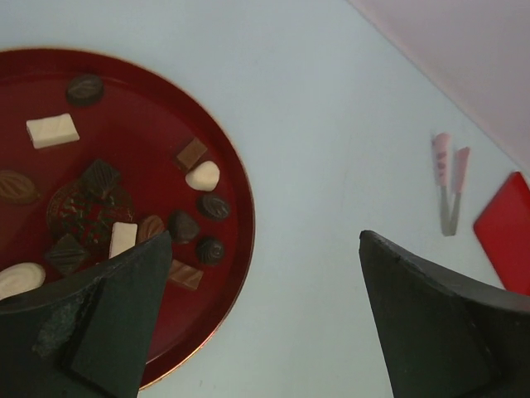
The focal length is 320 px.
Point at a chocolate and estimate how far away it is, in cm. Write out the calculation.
Pixel: (209, 250)
Edges: (199, 240), (219, 260)
Size in the image = √((219 - 199)² + (260 - 240)²) = 28 px
True size ≈ 2.8 cm
Distance = focal length × true size / size in the image = 320 × 2.8 / 28 = 32.0 cm
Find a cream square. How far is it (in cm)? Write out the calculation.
Pixel: (55, 130)
Edges: (49, 117), (55, 144)
Size in the image = √((55 - 49)² + (144 - 117)²) = 28 px
True size ≈ 2.4 cm
Distance = focal length × true size / size in the image = 320 × 2.4 / 28 = 27.4 cm
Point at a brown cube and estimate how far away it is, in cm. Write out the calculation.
Pixel: (188, 157)
Edges: (178, 167), (202, 143)
Size in the image = √((202 - 178)² + (167 - 143)²) = 34 px
True size ≈ 3.6 cm
Distance = focal length × true size / size in the image = 320 × 3.6 / 34 = 33.9 cm
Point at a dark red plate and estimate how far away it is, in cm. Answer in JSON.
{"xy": [144, 120], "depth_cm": 33.1}
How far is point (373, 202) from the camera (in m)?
0.464
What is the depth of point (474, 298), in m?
0.073
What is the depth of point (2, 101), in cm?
27.4
